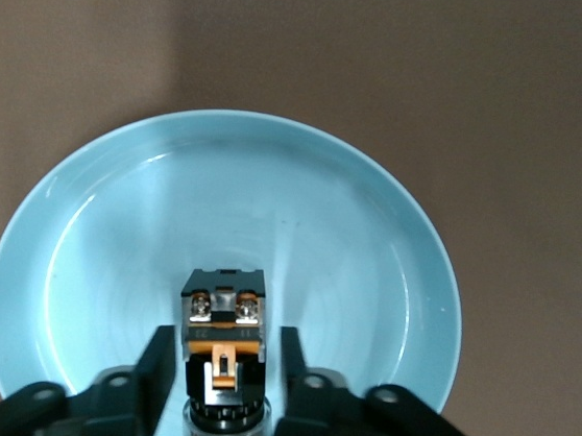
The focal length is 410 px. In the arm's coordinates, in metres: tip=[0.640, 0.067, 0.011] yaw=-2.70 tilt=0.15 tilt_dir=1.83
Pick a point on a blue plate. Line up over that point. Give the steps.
Blue plate: pixel (175, 194)
Spot straight below the gripper: (226, 362)
Gap right in the image ≈ -0.017 m
Gap up in the image ≈ 0.069 m
Image right, in the arm's axes = (cos(yaw), sin(yaw)) = (cos(-2.70), sin(-2.70)) = (-0.904, -0.427)
Image up, in the arm's axes = (-sin(yaw), cos(yaw)) = (0.427, -0.904)
Move = gap right × image right + gap up × image up = -0.017 × (-0.904, -0.427) + 0.069 × (0.427, -0.904) = (0.045, -0.055) m
Goal = tip + move = (0.640, 0.067) + (0.045, -0.055) = (0.685, 0.012) m
Distance to move = √(0.045² + (-0.055)²) = 0.071 m
Lined up before the move (within 0.02 m)? 0.071 ≥ 0.02, so no
